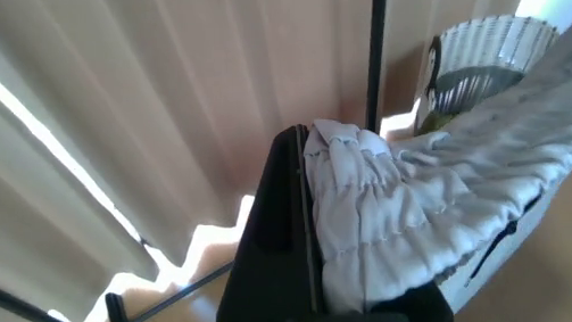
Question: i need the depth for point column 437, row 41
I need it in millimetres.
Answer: roughly 800 millimetres

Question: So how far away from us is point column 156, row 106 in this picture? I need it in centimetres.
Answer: roughly 70.5 centimetres

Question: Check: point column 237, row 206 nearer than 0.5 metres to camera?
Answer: nope

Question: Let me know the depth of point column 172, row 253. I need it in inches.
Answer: roughly 40.7 inches

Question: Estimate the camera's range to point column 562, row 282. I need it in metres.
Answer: roughly 0.943 metres

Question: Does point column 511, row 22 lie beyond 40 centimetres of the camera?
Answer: yep

